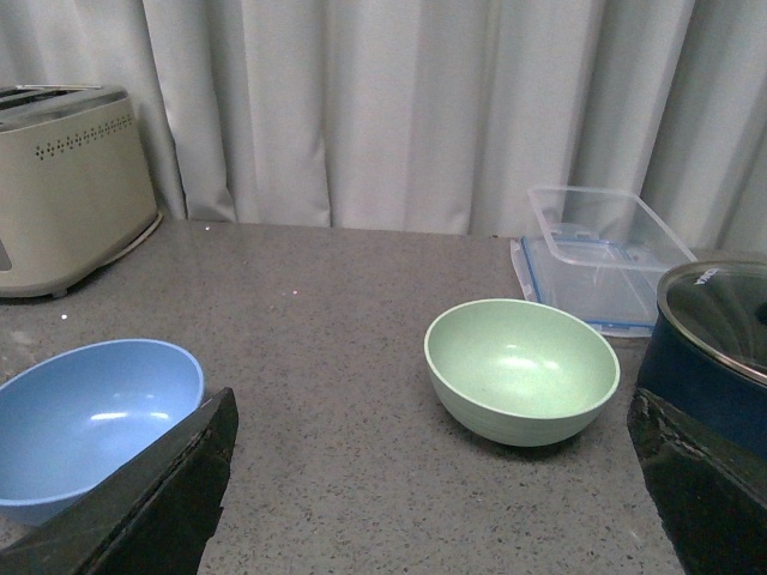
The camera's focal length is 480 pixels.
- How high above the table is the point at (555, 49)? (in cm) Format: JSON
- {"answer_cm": 23.3}
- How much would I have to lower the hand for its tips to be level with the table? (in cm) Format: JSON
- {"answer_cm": 19.5}
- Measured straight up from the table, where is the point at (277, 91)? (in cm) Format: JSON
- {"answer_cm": 18.7}
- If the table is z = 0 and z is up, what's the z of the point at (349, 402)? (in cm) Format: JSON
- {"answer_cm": 0.0}
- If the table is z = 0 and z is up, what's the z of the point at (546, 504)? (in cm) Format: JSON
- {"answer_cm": 0.0}
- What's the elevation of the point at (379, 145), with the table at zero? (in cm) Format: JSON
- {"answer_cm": 12.1}
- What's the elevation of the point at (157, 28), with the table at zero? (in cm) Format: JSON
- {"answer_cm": 25.6}
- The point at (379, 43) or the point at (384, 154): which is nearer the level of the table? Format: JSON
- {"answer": "point at (384, 154)"}
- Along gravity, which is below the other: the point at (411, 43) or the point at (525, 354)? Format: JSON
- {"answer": "point at (525, 354)"}
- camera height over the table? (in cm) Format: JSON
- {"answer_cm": 26.5}
